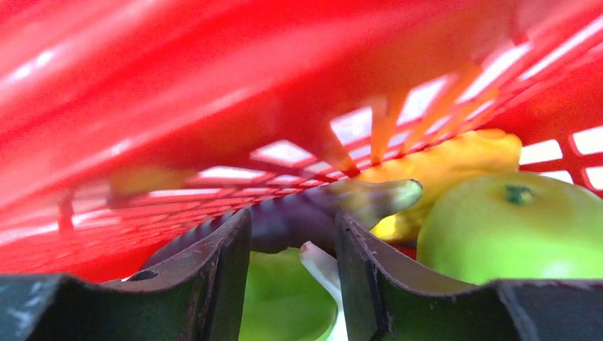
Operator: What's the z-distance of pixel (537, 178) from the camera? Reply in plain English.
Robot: Pixel (537, 178) sits about 11.4 centimeters away.
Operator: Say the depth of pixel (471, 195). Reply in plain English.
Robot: 11.8 centimeters or so.
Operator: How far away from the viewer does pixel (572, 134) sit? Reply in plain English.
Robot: Looks like 12.9 centimeters.
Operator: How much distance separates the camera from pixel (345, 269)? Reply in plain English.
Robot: I'd say 11.7 centimeters.
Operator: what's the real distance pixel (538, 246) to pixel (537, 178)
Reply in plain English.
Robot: About 3.2 centimeters, straight-line.
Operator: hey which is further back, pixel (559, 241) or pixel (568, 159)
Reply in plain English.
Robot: It would be pixel (568, 159).
